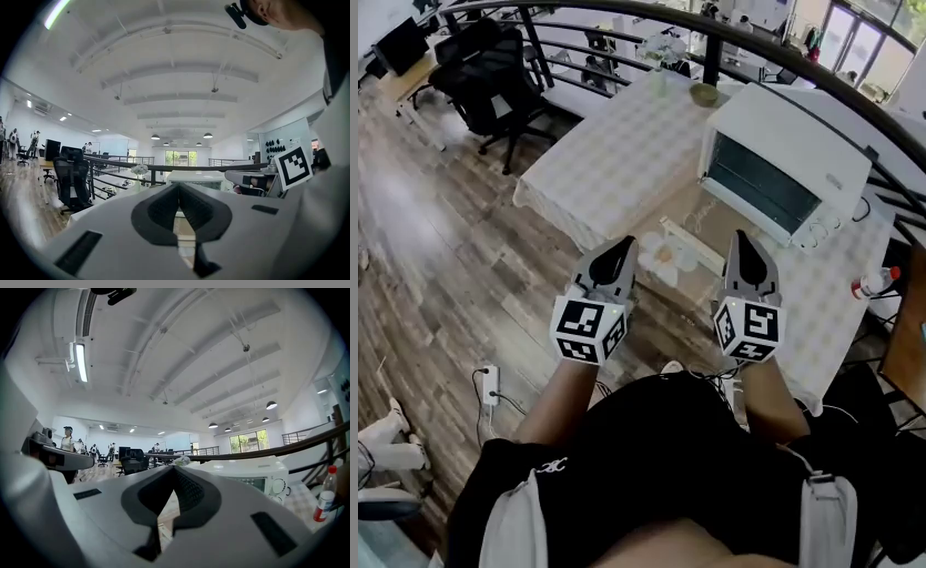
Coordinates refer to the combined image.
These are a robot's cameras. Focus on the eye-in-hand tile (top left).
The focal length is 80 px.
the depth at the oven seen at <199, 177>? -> about 1.5 ft
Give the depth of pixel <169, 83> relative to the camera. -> about 8.7 ft
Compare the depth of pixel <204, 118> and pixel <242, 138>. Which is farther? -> pixel <204, 118>
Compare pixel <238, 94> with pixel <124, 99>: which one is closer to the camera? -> pixel <238, 94>
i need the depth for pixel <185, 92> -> about 10.3 ft
